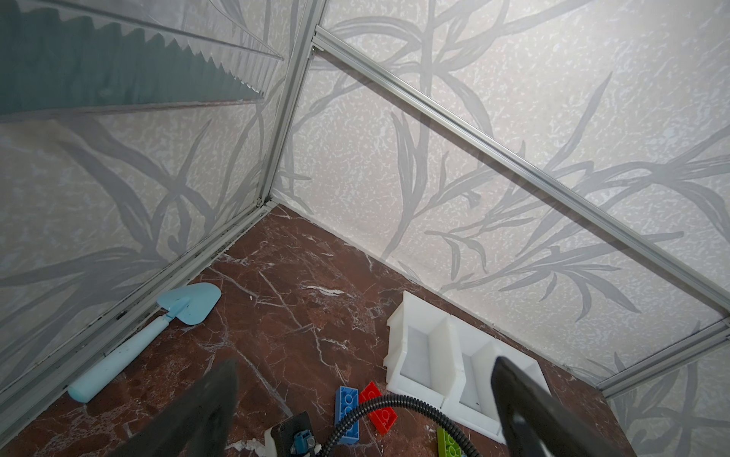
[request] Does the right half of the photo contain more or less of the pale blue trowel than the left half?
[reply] less
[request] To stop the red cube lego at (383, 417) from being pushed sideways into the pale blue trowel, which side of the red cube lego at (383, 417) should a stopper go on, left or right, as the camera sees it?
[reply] left
